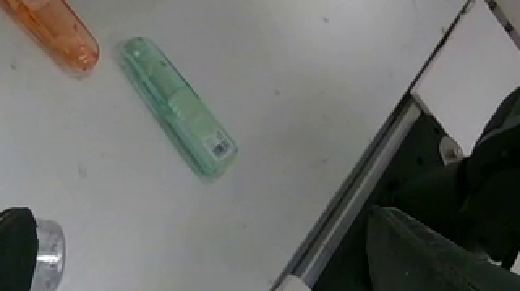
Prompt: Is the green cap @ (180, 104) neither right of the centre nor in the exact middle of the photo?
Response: yes

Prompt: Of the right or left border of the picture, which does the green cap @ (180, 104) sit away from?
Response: right

